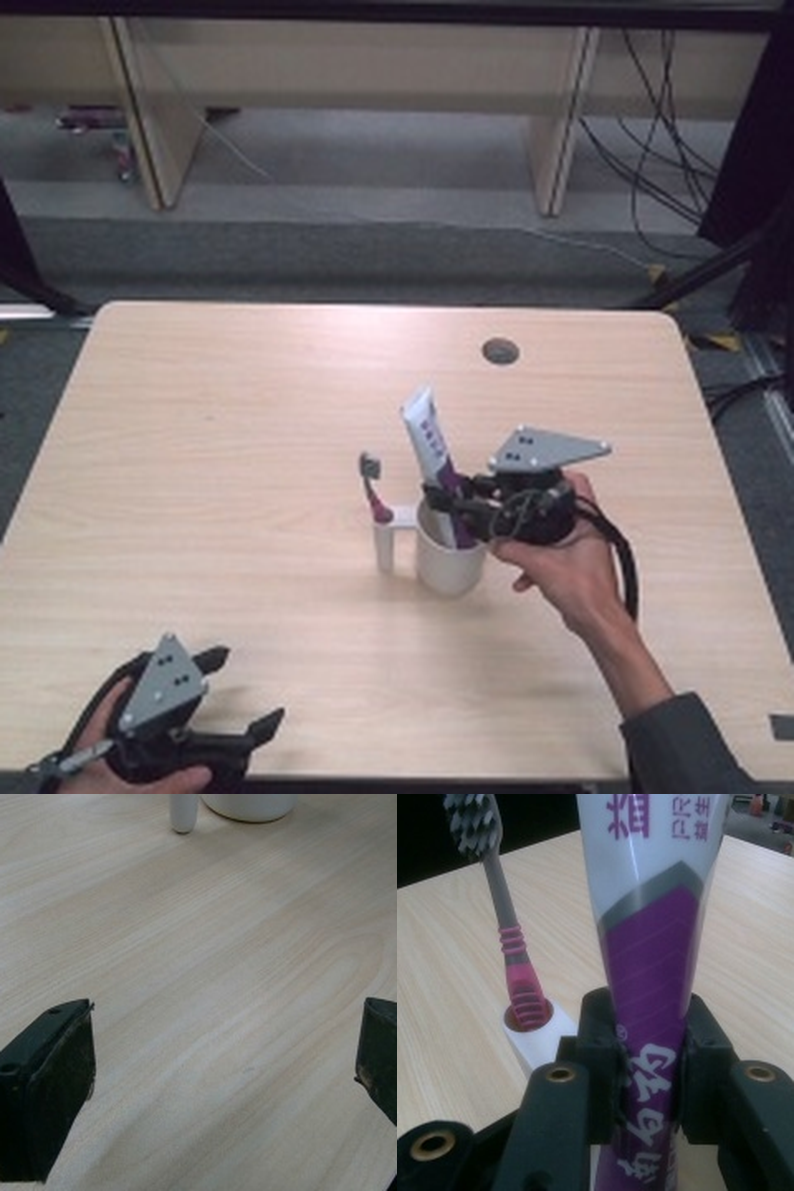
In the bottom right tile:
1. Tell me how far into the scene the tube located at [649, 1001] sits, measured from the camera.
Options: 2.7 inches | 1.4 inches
2.7 inches
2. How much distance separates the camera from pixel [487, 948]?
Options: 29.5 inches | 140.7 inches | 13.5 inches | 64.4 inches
13.5 inches
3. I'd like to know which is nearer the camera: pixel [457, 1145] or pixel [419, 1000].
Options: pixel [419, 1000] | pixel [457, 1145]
pixel [457, 1145]
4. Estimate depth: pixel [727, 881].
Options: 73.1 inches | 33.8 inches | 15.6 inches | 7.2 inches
15.6 inches
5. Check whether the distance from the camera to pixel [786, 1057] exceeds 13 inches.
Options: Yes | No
No
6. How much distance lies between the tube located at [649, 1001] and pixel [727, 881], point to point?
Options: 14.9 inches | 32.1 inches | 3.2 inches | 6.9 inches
14.9 inches
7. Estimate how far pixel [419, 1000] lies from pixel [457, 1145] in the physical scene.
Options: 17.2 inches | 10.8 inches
10.8 inches
